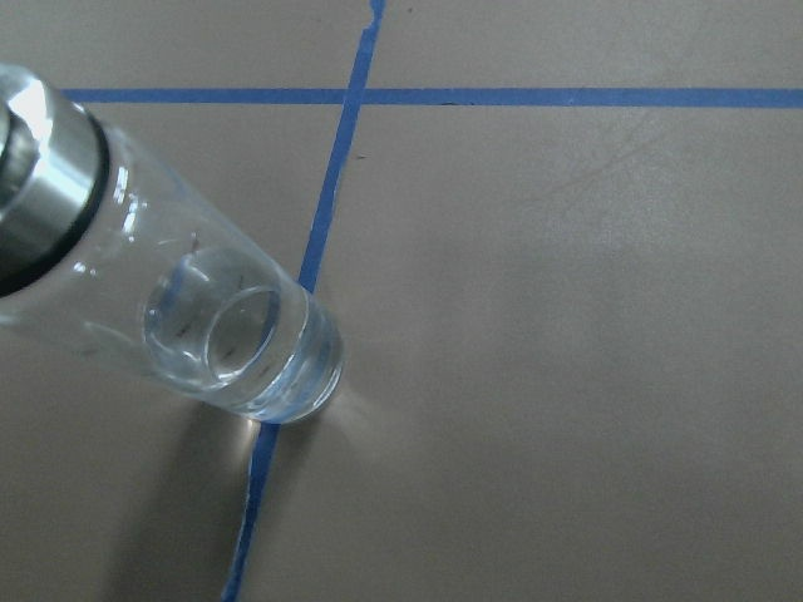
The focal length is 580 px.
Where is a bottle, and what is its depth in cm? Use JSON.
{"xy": [127, 272], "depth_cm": 14.0}
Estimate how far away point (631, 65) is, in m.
0.283
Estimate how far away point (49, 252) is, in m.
0.124
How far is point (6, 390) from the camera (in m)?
0.303
